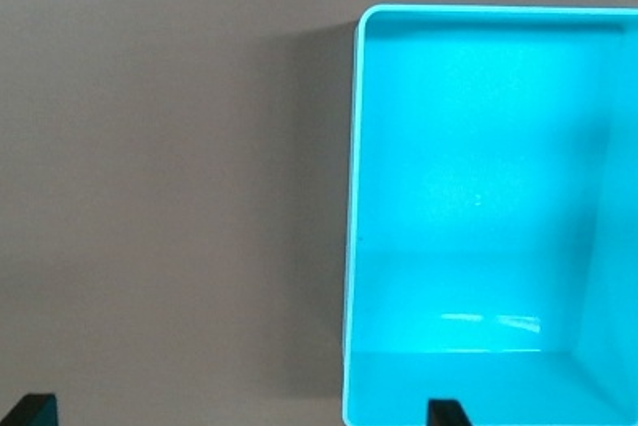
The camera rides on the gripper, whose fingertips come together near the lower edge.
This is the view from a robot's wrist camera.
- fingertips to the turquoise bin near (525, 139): 43.1 centimeters
